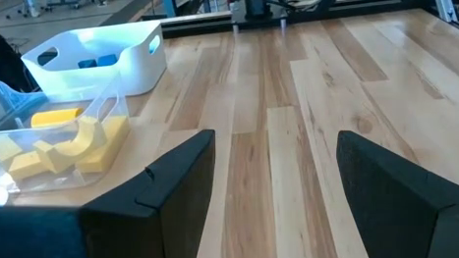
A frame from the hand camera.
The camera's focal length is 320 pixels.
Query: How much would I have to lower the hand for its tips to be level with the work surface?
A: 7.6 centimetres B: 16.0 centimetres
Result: B: 16.0 centimetres
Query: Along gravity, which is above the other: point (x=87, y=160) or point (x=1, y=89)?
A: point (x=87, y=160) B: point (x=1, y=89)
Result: B: point (x=1, y=89)
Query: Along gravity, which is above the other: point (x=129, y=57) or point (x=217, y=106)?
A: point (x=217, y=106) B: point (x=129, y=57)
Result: B: point (x=129, y=57)
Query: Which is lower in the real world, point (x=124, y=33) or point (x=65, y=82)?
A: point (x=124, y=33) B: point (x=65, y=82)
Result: B: point (x=65, y=82)
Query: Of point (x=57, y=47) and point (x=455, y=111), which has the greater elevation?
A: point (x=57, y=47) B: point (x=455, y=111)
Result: A: point (x=57, y=47)
